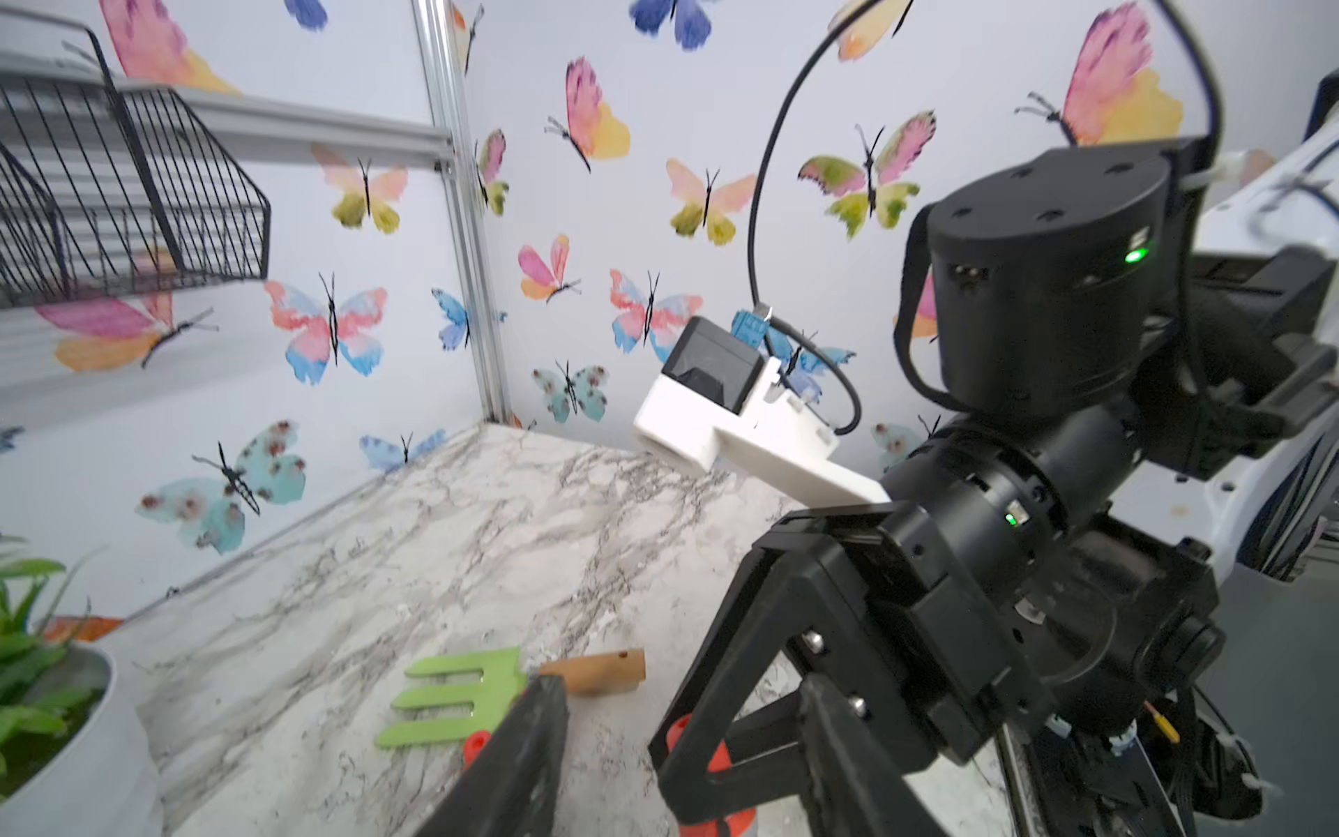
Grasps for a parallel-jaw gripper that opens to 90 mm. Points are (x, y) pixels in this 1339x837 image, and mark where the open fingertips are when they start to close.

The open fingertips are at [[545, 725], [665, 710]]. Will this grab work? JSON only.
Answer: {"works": false, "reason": "misses"}

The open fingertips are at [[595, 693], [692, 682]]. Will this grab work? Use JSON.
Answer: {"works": false, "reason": "finger_hits_object"}

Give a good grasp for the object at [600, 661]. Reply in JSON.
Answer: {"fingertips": [[554, 688], [659, 681]]}

